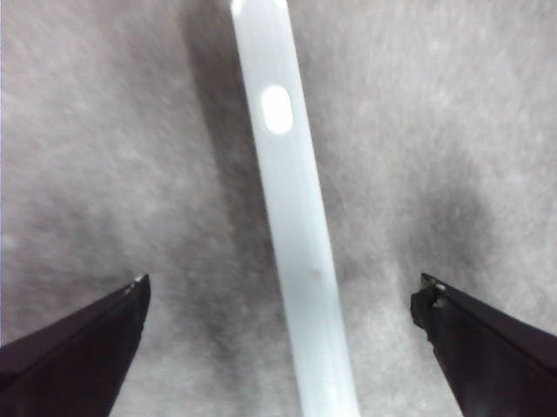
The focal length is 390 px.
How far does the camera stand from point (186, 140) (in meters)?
0.15

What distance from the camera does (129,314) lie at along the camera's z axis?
0.374 feet

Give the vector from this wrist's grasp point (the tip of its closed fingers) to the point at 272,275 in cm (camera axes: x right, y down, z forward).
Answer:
(-0.4, -0.3, 1.0)

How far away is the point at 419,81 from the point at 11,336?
0.576ft

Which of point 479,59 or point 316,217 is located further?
point 479,59

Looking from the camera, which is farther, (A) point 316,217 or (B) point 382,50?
(B) point 382,50

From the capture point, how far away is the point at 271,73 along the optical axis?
5.32 inches

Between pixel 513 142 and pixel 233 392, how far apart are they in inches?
5.52

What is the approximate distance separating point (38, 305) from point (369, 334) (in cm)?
11.6

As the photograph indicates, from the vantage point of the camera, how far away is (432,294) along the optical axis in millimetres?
123

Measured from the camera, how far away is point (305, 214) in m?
0.13

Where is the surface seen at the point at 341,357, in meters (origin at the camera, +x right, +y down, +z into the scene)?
(0.019, 0.050, 0.132)

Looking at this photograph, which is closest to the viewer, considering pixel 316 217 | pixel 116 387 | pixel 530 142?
pixel 116 387

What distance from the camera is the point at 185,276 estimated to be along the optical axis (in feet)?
0.47

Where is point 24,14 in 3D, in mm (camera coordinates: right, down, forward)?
(-99, -75, 150)

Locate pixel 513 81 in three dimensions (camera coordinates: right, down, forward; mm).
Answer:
(91, -51, 158)

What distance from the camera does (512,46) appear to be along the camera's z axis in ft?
0.53

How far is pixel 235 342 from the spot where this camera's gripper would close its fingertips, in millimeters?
28

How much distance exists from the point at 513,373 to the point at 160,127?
0.13 m

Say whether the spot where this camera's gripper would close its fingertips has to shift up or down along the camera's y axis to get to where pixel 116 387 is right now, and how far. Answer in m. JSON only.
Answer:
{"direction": "down", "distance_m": 0.022}

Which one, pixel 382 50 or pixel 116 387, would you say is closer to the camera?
pixel 116 387

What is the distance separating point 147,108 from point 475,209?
129 millimetres

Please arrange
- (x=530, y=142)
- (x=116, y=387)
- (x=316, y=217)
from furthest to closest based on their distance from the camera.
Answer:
(x=530, y=142)
(x=316, y=217)
(x=116, y=387)

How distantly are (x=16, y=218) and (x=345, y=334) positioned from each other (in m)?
0.12

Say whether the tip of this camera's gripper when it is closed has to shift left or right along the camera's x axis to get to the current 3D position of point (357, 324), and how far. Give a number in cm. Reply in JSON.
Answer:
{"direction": "right", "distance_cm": 2.6}

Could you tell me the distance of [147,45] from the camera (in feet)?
0.50

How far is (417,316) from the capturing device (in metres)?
0.14
